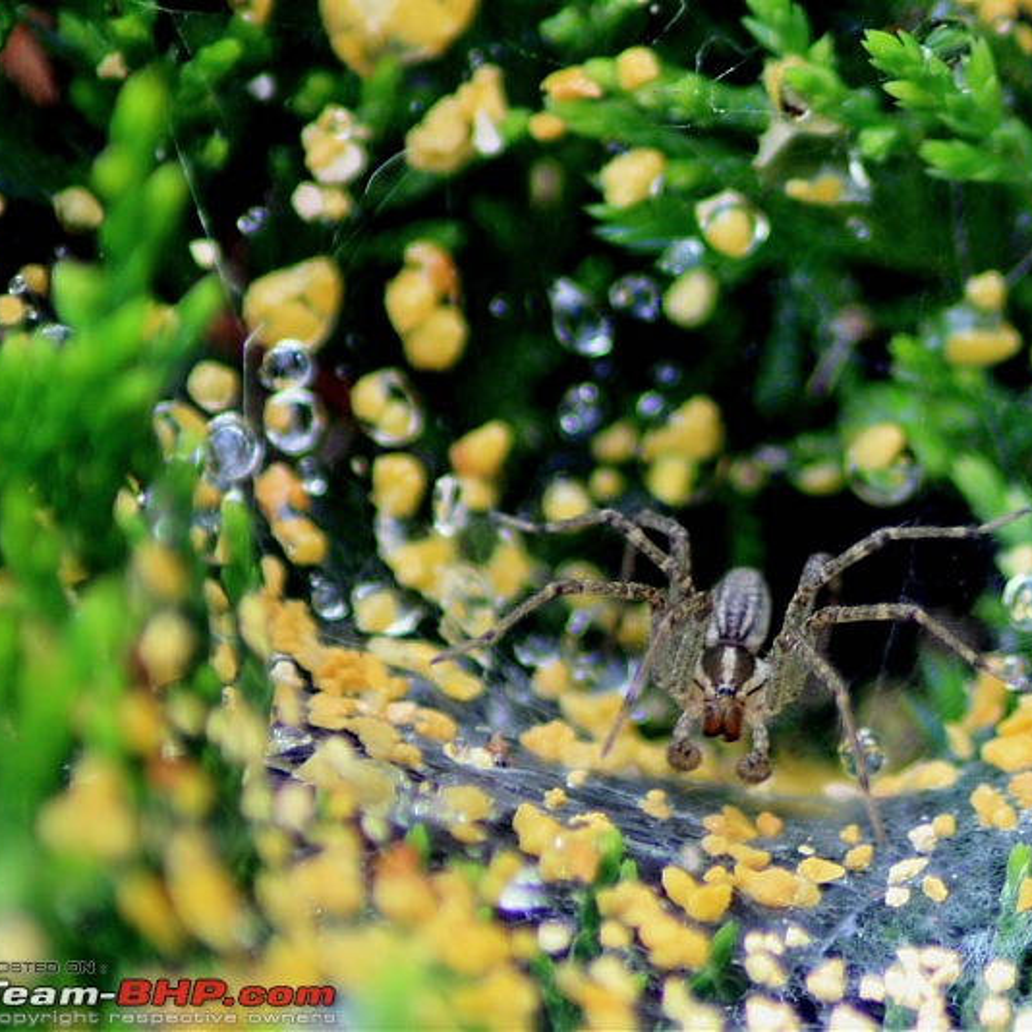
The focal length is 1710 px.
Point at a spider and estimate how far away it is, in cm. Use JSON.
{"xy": [737, 636], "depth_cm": 7.8}
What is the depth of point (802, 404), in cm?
7.8
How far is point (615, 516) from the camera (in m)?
0.081
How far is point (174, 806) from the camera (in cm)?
5.2
